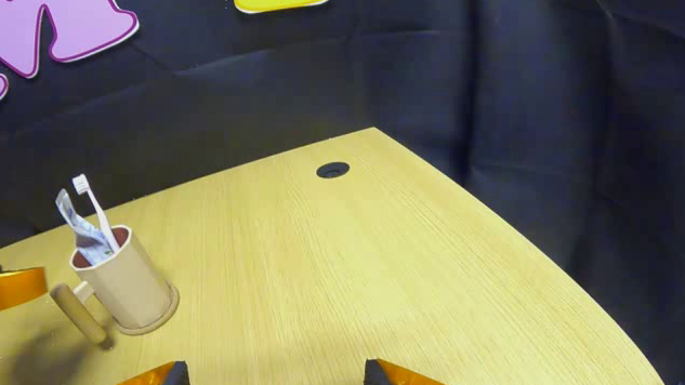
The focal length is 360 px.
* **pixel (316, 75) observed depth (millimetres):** 558
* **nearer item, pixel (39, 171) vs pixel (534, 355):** pixel (534, 355)
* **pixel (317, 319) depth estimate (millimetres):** 270
